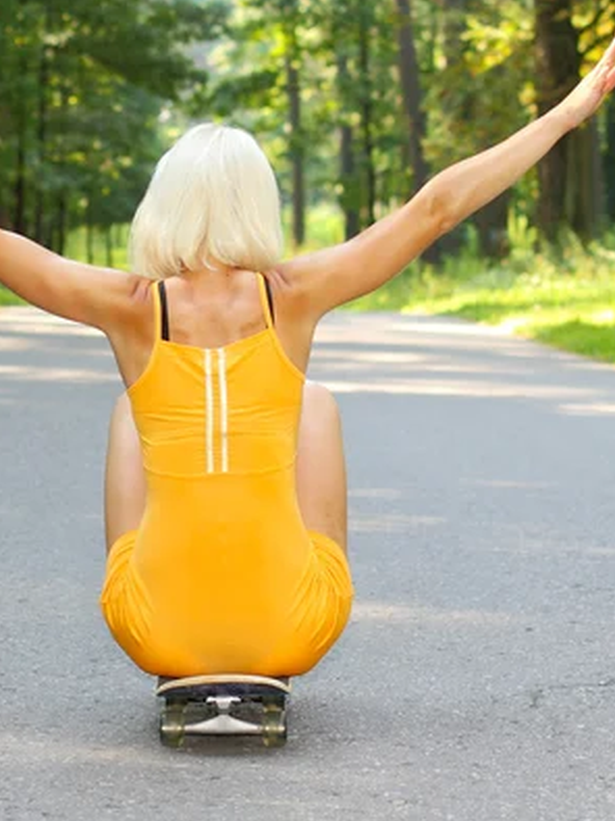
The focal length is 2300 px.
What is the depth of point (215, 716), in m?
5.75
